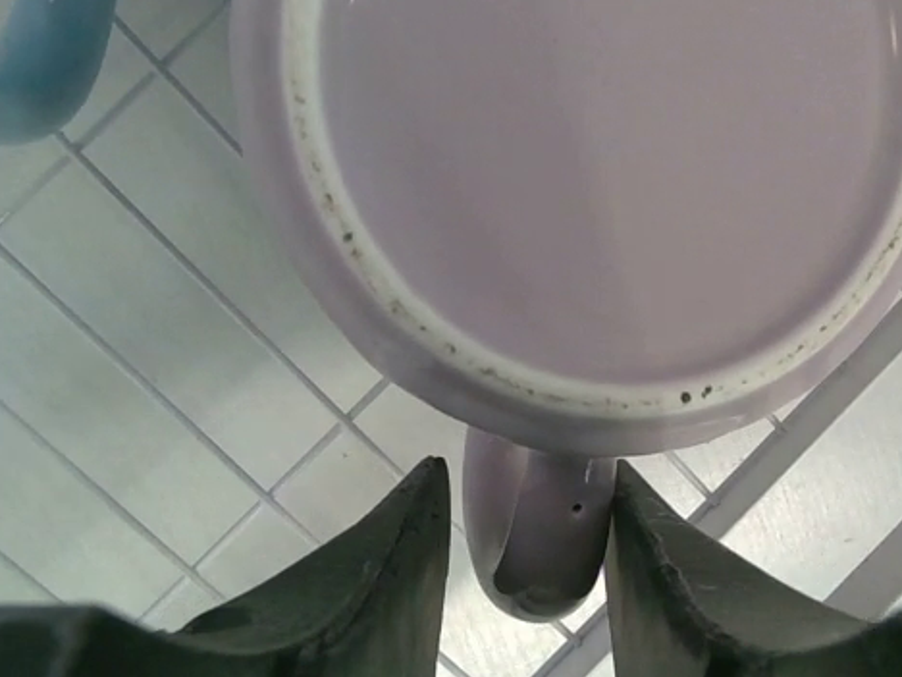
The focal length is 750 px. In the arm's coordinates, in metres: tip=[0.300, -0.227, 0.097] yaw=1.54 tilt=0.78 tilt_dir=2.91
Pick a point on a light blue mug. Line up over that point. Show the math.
Light blue mug: at (29, 83)
Going straight down, the gripper lands at: (522, 478)
Offset right in the image: about -0.082 m
Offset up in the image: about 0.072 m
Image right, in the arm's axes = (cos(yaw), sin(yaw)) = (cos(1.54), sin(1.54)) = (0.031, 1.000)
Image up, in the arm's axes = (-sin(yaw), cos(yaw)) = (-1.000, 0.031)
Move = offset right * image right + offset up * image up = -0.082 * (0.031, 1.000) + 0.072 * (-1.000, 0.031) = (-0.075, -0.080) m
Target = tip + move = (0.300, -0.227) + (-0.075, -0.080) = (0.225, -0.307) m
Length of the move = sqrt((-0.075)^2 + (-0.080)^2) = 0.110 m
Already lined up (within 0.02 m)? 0.110 >= 0.02, so no
